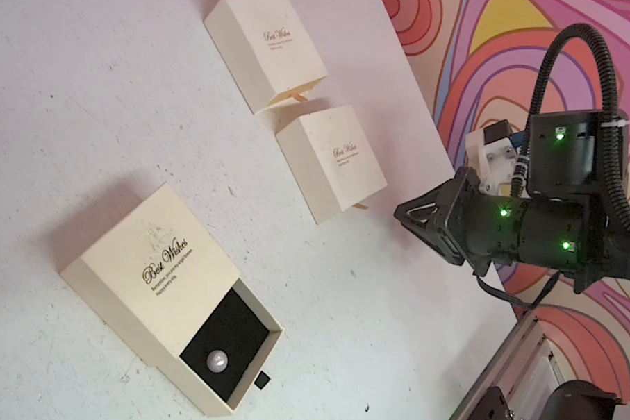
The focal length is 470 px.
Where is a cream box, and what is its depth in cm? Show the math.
Pixel: (325, 146)
Edges: (310, 113), (352, 205)
Size in pixels = sqrt((352 - 310)^2 + (205 - 113)^2) = 101 px
True size: about 9.0 cm
Distance = focal length * true size / size in pixels = 470 * 9.0 / 101 = 41.9 cm
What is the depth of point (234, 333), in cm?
32.8
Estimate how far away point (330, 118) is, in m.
0.457
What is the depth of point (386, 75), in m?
0.634
